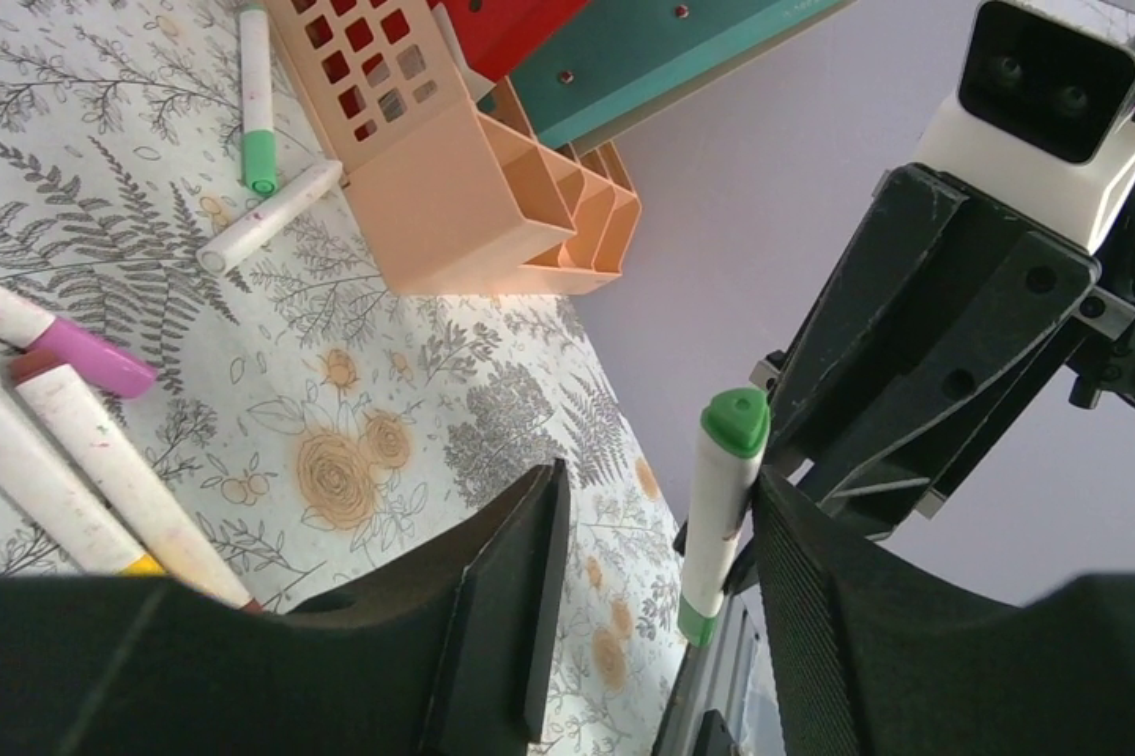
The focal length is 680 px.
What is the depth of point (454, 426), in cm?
37.6
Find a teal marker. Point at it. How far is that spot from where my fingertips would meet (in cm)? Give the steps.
Where the fingertips would meet: pixel (653, 471), depth ≈ 14.9 cm
Teal marker: pixel (736, 416), depth ≈ 12.3 cm
Forward = object depth - fingertip depth = 12.3 - 14.9 = -2.6 cm
Right of the fingertips ≈ 1.5 cm
Down from the fingertips ≈ -1.3 cm
Total distance = √(forward² + right² + down²) = √((-2.6)² + 1.5² + (-1.3)²) = 3.3 cm
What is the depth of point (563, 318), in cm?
59.8
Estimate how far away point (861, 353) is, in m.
0.194
